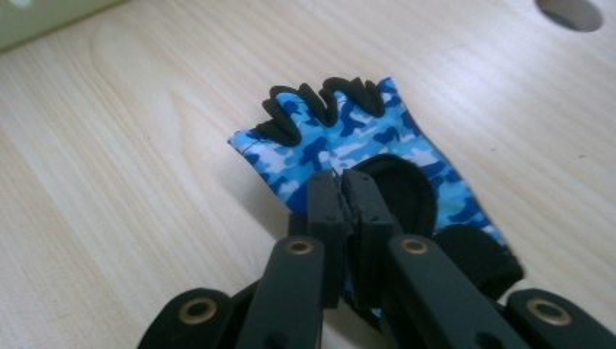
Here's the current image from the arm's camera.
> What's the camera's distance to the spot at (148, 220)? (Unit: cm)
Its depth is about 13.2 cm.
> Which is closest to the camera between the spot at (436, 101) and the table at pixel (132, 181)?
The table at pixel (132, 181), I think.
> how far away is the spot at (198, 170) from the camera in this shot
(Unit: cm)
The depth is 14.5 cm.
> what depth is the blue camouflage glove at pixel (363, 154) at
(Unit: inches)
Somewhere near 5.2 in.
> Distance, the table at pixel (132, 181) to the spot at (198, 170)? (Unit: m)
About 0.028 m apart.
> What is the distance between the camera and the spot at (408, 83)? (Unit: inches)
About 7.1 in from the camera.
